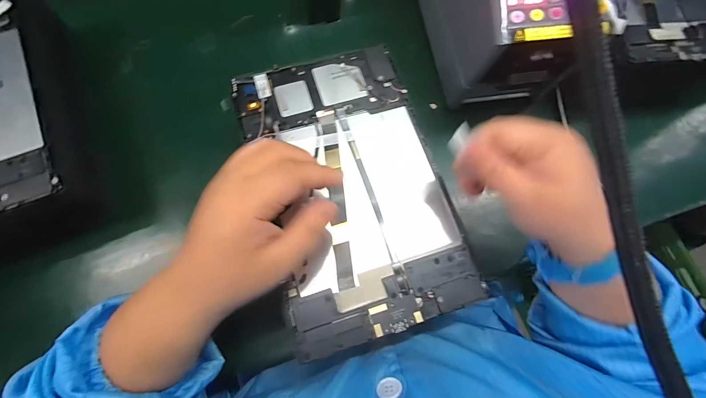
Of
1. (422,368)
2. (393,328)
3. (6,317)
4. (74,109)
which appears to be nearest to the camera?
(393,328)

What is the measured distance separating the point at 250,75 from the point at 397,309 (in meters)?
0.230

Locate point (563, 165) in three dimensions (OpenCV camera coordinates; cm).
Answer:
(12.4, -2.0, 19.3)

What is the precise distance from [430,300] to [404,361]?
0.071 metres

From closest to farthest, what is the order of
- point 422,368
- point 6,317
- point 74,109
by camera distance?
point 422,368 → point 74,109 → point 6,317

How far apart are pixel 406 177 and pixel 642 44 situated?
0.281 metres

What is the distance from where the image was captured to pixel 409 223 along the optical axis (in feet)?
0.858

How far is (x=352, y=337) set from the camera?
0.232 m

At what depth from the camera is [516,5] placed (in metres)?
0.265

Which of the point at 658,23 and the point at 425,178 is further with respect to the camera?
the point at 658,23

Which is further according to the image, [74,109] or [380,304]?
[74,109]

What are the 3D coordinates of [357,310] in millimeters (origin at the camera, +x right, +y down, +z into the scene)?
(3, 81, 239)

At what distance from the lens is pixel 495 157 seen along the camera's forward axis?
0.690 feet

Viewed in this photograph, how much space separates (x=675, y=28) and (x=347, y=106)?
0.345 metres

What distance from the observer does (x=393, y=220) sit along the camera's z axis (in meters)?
0.262

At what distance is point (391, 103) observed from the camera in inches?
11.41

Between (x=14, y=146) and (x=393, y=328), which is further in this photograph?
(x=14, y=146)

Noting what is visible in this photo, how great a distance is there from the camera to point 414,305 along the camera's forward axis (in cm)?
24.1

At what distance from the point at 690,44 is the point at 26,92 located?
0.619m

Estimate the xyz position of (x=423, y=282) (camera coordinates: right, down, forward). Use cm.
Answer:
(5.2, 6.2, 24.5)

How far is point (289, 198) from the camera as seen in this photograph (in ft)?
0.628

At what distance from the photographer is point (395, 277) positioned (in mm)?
246

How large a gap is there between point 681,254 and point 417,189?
1.021 m
